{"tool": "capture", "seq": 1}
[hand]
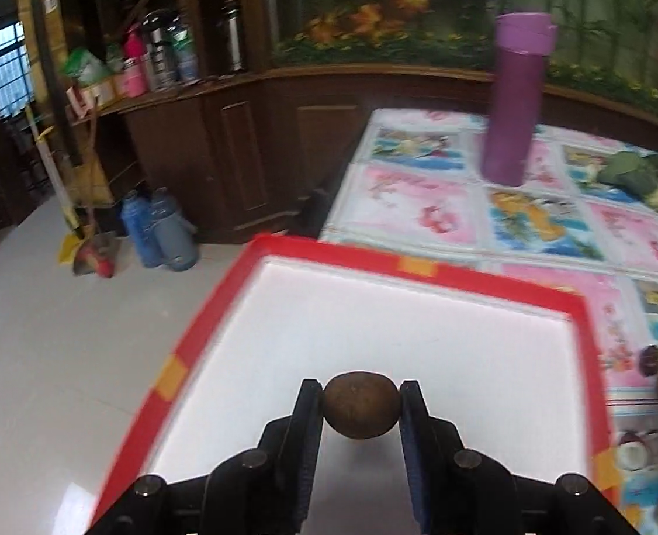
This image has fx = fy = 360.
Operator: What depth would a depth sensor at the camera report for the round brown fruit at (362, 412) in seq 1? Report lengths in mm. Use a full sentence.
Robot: Relative to the camera, the round brown fruit at (362, 412) in seq 1 sits at a depth of 105 millimetres.
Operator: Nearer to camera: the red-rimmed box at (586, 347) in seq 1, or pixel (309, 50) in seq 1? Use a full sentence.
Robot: Between the red-rimmed box at (586, 347) in seq 1 and pixel (309, 50) in seq 1, the one that comes first in depth is the red-rimmed box at (586, 347) in seq 1.
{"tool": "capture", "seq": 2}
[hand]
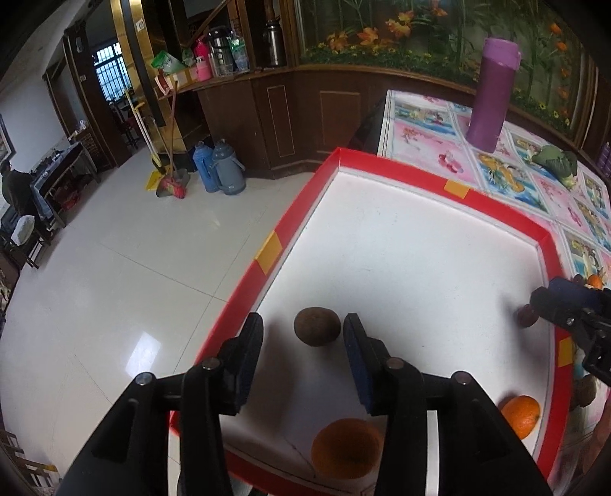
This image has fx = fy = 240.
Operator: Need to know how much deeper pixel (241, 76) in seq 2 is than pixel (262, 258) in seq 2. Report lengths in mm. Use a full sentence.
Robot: Taking pixel (262, 258) in seq 2 as the reference, pixel (241, 76) in seq 2 is farther away by 848 millimetres.
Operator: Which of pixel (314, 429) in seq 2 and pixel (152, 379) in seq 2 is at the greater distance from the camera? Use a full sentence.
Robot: Between pixel (314, 429) in seq 2 and pixel (152, 379) in seq 2, the one lying at greater depth is pixel (314, 429) in seq 2.
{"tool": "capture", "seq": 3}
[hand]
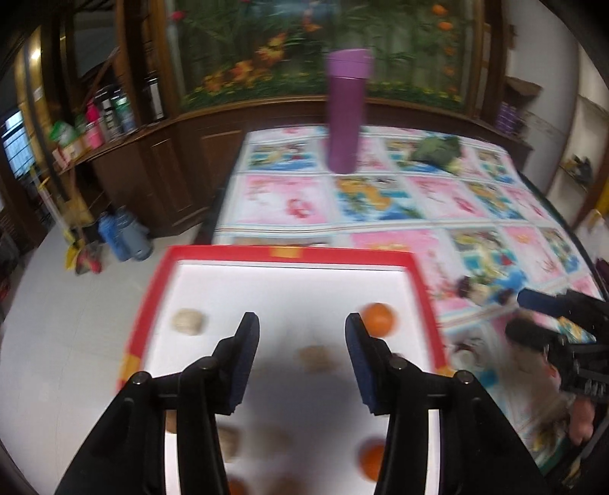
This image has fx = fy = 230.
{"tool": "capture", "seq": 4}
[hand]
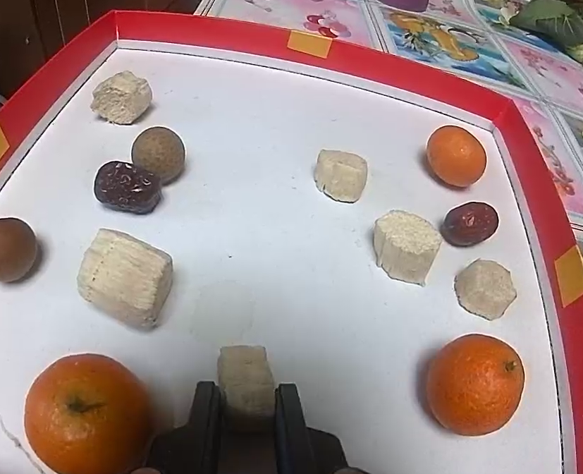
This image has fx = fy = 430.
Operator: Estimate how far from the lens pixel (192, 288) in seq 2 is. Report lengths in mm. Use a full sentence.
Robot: The image puts pixel (192, 288) in seq 2 at a depth of 1099 millimetres.
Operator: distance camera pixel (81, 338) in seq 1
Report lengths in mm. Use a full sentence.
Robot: The estimated depth of pixel (81, 338) in seq 1 from the camera is 1303 millimetres.
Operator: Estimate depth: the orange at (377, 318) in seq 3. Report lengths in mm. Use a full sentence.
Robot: By my estimate, the orange at (377, 318) in seq 3 is 178 millimetres from the camera.
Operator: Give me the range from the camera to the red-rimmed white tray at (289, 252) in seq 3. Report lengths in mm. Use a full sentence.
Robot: Relative to the camera, the red-rimmed white tray at (289, 252) in seq 3 sits at a depth of 230 millimetres.
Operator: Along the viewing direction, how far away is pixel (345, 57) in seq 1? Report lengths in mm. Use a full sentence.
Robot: From the lens, pixel (345, 57) in seq 1 is about 1159 millimetres away.
